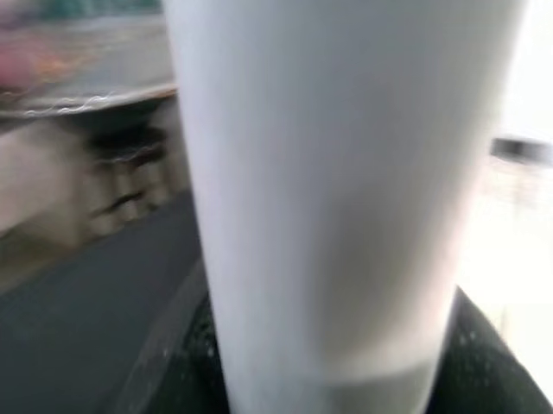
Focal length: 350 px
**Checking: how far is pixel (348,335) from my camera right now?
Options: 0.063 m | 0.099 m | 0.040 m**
0.063 m

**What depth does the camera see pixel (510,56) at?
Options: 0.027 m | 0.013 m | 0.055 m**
0.055 m

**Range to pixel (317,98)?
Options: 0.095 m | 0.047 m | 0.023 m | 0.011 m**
0.047 m

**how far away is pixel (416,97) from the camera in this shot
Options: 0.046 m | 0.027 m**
0.046 m

